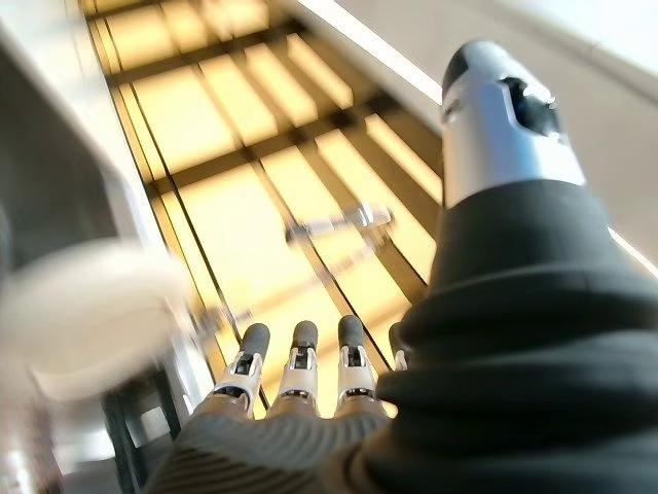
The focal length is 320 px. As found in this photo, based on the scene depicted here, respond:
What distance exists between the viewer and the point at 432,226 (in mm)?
674

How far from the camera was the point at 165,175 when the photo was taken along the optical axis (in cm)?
73.0

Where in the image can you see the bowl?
(82, 319)

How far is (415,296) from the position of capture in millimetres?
596
